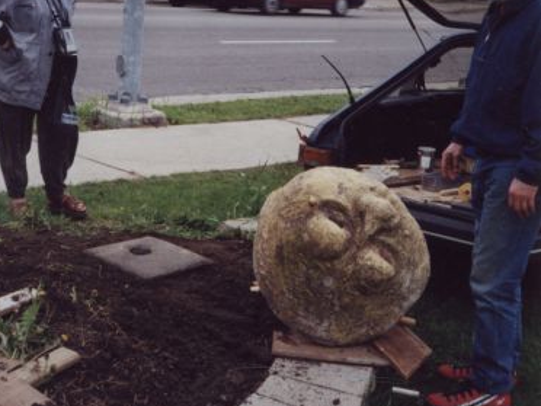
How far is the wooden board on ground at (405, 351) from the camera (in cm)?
377.0
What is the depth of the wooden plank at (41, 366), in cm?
327.1
